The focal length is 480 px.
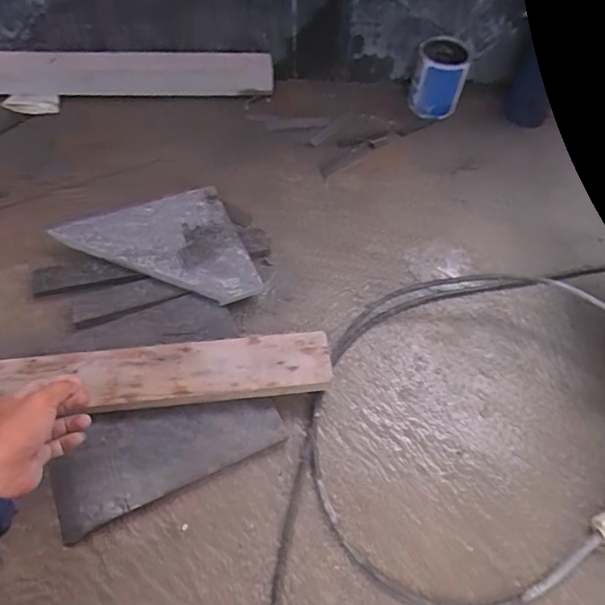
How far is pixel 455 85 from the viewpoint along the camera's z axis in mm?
987

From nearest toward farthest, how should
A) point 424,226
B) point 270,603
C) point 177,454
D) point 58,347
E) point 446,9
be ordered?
1. point 270,603
2. point 177,454
3. point 58,347
4. point 424,226
5. point 446,9

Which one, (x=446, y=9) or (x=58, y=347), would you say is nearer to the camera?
(x=58, y=347)

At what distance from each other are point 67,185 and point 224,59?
16.32 inches

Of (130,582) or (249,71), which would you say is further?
(249,71)

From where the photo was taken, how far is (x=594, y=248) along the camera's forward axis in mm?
841

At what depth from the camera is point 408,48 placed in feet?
3.41

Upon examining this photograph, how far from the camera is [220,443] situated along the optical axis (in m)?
0.60

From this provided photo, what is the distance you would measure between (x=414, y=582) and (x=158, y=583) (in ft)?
0.94

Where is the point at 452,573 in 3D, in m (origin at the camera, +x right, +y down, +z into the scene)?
(0.171, 0.309, 0.552)

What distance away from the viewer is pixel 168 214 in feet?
2.60

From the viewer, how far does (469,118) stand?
3.398 feet

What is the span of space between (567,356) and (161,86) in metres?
0.92

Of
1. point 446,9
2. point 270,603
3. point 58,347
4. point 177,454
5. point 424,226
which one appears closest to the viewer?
point 270,603

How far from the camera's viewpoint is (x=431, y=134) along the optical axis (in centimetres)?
99.3

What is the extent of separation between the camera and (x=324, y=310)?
29.58 inches

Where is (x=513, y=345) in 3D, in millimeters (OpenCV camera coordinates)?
(316, 64, 724)

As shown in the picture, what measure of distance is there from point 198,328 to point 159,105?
23.51 inches

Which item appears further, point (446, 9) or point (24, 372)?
point (446, 9)

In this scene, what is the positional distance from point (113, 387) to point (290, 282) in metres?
0.31

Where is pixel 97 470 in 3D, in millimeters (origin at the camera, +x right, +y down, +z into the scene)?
(-248, 203, 587)

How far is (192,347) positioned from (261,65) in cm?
65.9

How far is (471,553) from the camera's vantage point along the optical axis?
0.56 meters
